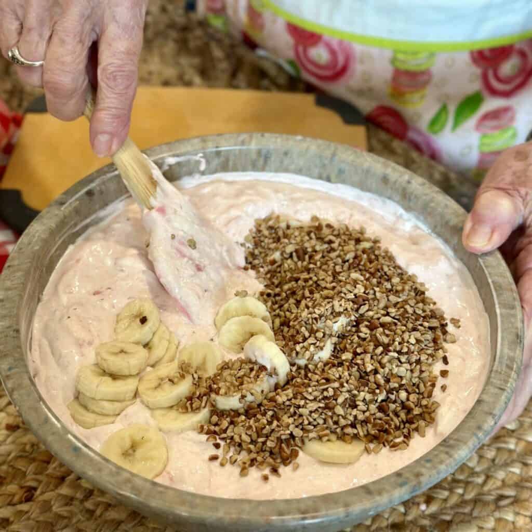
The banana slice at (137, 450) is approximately 3.2 cm in width.
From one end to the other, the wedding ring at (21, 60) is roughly 1.9 cm.
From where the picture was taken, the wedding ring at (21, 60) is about 54.7 cm away.
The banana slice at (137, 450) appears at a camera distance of 51.6 cm.
